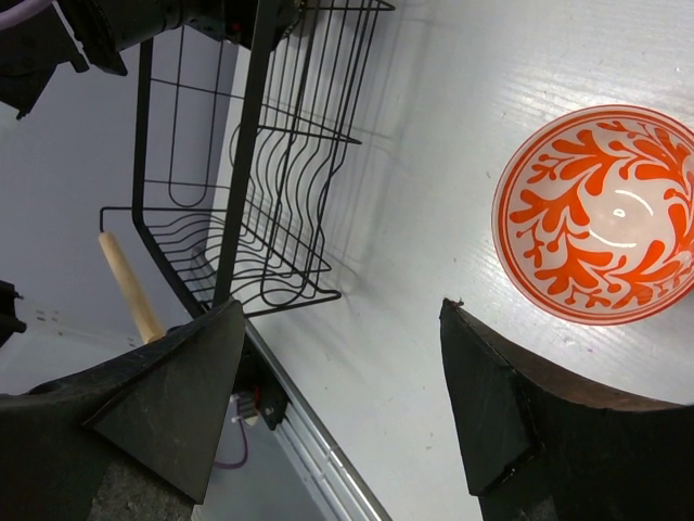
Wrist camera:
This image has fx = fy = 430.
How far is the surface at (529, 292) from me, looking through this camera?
253 mm
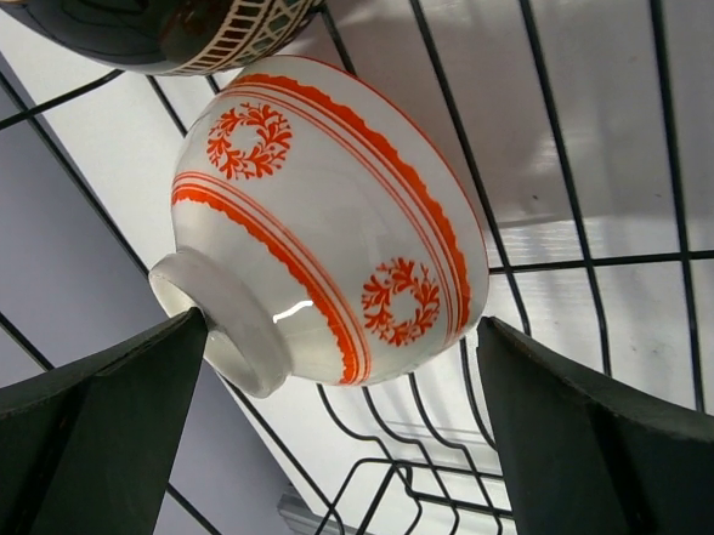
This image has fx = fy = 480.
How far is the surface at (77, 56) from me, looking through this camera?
224 mm
